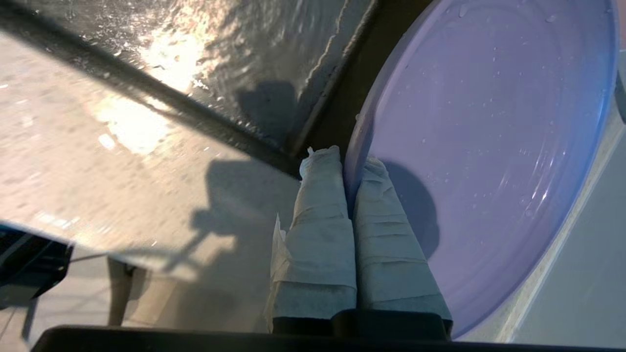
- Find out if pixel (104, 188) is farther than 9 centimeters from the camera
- Yes
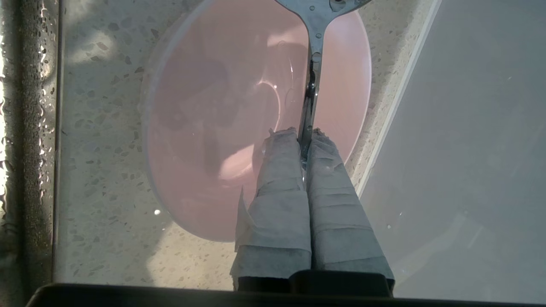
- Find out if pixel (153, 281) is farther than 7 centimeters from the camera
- Yes
